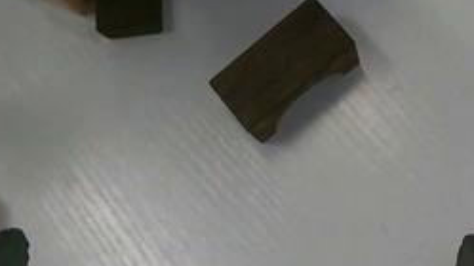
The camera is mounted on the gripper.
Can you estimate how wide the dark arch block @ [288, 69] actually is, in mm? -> Approximately 31mm
